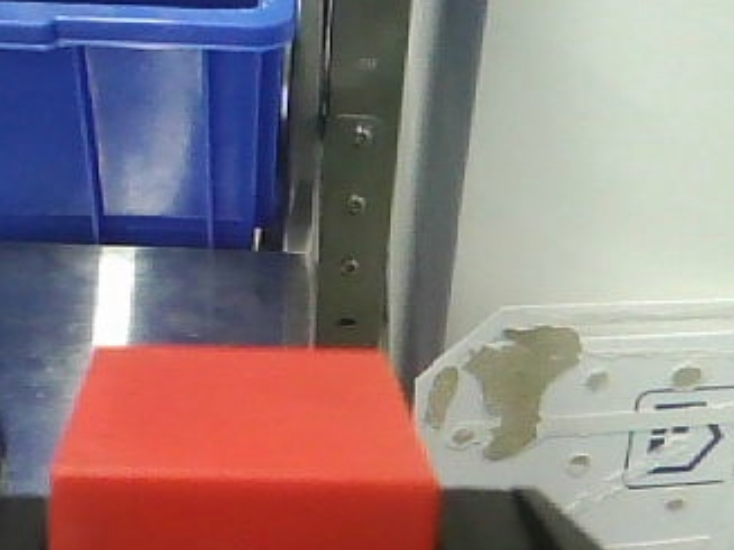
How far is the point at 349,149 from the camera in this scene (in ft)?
2.376

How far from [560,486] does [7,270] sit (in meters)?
0.540

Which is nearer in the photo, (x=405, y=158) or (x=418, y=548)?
(x=418, y=548)

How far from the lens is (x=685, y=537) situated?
0.986 metres

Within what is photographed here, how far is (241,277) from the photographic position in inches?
22.77

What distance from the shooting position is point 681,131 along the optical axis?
0.825 metres

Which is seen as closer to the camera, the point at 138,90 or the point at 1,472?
the point at 1,472

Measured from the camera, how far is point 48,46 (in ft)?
1.728

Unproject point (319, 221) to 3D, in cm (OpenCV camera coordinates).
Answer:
(-2.9, -3.3, 68.3)

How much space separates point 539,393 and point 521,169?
178 millimetres

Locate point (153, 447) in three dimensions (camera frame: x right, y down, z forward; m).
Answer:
(-0.018, 0.015, 0.093)

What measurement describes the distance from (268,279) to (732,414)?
1.645 ft

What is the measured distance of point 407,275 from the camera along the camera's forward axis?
1.032 m

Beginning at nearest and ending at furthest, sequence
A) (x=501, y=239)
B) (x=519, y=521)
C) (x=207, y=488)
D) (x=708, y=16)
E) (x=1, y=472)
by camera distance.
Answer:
(x=207, y=488) → (x=519, y=521) → (x=1, y=472) → (x=708, y=16) → (x=501, y=239)

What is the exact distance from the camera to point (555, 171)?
844 mm

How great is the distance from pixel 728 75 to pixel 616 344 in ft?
0.700

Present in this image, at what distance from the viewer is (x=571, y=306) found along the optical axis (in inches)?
34.06

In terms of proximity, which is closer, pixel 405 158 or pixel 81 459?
pixel 81 459

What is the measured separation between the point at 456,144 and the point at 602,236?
12.9cm

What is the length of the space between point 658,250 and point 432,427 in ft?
0.717

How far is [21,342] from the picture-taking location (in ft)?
1.693

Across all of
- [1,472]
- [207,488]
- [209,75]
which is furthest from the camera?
[209,75]

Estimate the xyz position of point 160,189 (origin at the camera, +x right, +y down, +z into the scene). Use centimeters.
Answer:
(-11.2, -4.7, 60.0)
